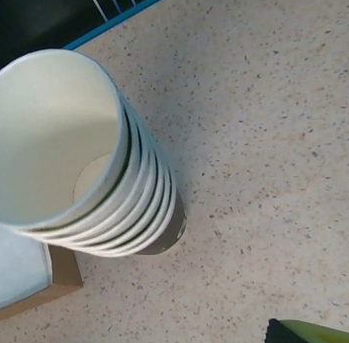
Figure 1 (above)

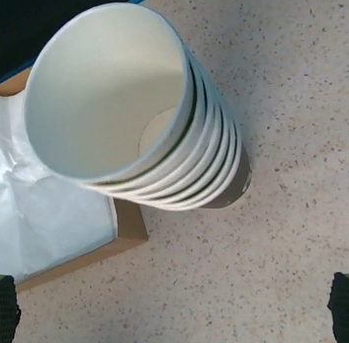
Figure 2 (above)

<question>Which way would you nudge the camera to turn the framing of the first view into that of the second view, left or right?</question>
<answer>Left</answer>
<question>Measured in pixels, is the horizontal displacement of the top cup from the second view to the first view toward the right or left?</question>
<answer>Left</answer>
